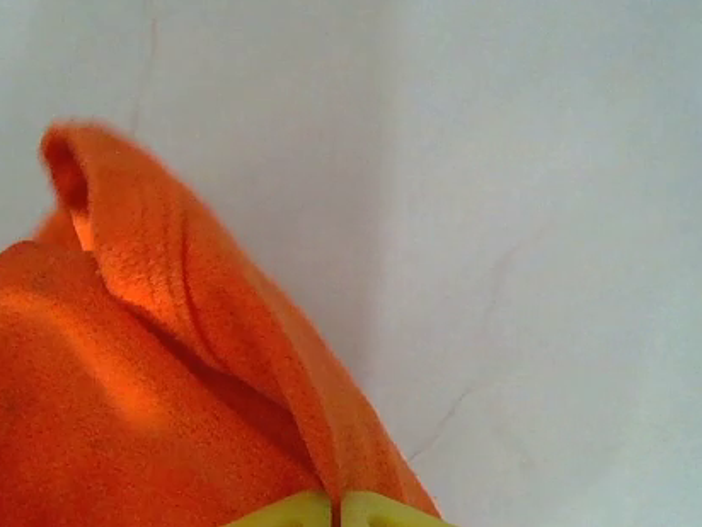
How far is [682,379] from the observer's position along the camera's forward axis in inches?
10.09

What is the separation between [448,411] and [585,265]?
0.08 meters

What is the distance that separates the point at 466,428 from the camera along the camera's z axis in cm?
25.8

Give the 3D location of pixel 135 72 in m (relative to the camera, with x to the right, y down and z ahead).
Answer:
(-0.094, -0.083, 0.290)

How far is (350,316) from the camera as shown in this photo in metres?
0.27

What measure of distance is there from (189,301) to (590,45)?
0.21 metres

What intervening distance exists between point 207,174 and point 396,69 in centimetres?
9.1

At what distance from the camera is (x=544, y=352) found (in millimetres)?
261

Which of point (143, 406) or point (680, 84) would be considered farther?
point (680, 84)

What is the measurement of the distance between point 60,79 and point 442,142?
169 millimetres

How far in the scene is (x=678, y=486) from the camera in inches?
9.85

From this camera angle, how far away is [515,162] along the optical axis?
0.27 metres

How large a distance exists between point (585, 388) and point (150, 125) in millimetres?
207

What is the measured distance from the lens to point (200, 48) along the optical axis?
290 millimetres

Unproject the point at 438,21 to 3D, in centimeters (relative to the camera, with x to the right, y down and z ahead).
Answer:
(3.7, -10.2, 28.5)

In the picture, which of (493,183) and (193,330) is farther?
(493,183)

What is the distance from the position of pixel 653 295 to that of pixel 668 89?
0.276 ft

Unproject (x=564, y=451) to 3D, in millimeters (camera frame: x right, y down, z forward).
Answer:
(81, 71, 255)

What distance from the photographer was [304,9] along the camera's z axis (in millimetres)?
290

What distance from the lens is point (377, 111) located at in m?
0.28

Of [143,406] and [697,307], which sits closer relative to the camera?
[143,406]
